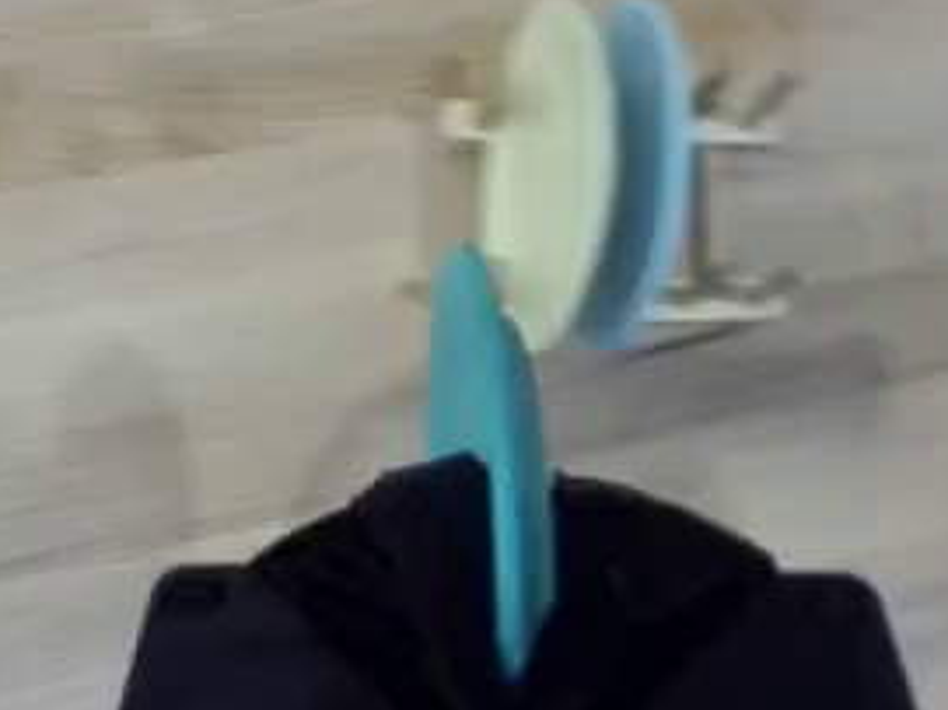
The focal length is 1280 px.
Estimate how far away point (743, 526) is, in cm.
48.4
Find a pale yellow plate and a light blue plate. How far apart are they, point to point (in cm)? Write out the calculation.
Pale yellow plate: at (550, 152), depth ≈ 40.7 cm
Light blue plate: at (645, 50), depth ≈ 39.1 cm
Offset in the image plane ≈ 4.0 cm
Depth offset = 40.7 - 39.1 = 1.6 cm
Straight-line distance = √(offset in the image plane² + depth offset²) = √(4.0² + 1.6²) = 4.3 cm
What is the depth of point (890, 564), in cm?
49.0
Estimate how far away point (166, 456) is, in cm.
45.9
